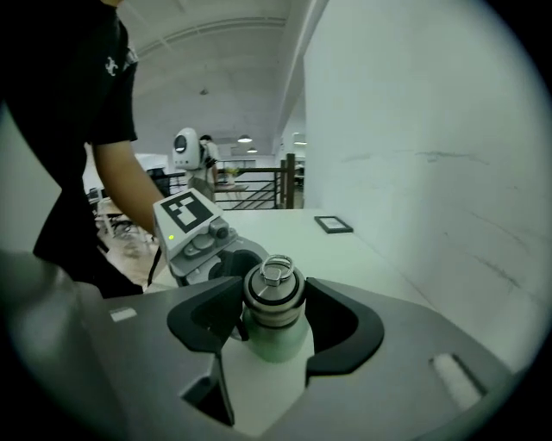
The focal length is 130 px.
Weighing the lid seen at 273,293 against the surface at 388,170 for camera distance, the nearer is the lid seen at 273,293.
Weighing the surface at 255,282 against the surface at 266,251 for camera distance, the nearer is the surface at 255,282.
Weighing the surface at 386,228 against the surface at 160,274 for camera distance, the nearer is the surface at 160,274.
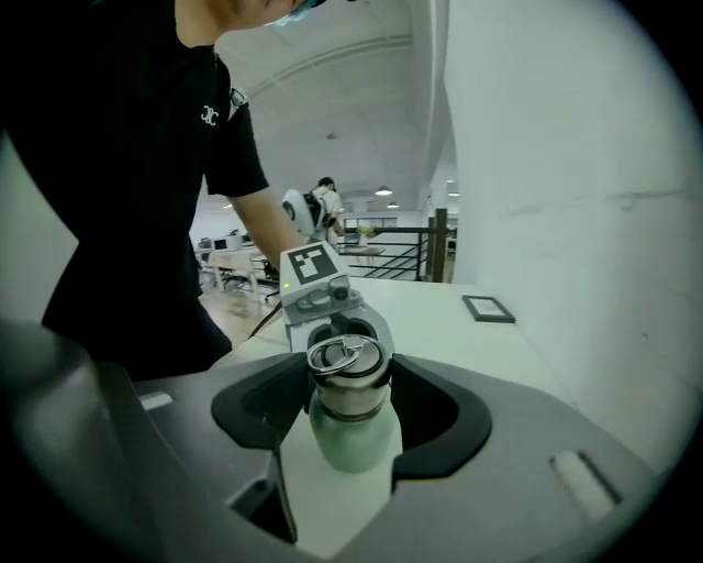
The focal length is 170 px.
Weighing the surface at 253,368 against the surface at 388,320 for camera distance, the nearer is the surface at 253,368.
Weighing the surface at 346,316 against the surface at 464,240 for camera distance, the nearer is the surface at 346,316.
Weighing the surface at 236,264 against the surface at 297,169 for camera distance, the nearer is the surface at 236,264.
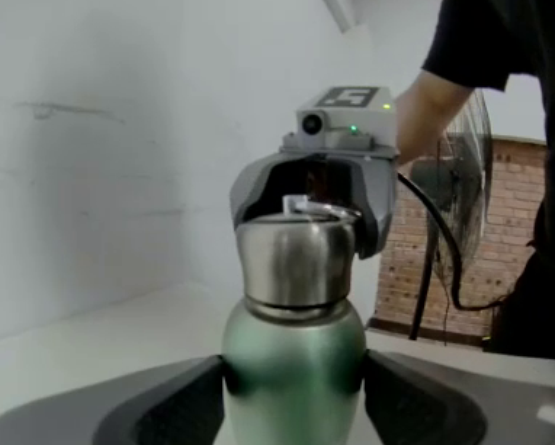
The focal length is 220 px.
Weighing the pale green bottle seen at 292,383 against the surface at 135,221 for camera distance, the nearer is the pale green bottle seen at 292,383.
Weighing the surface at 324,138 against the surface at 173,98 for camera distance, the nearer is the surface at 324,138.
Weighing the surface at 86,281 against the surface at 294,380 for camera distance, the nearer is the surface at 294,380.
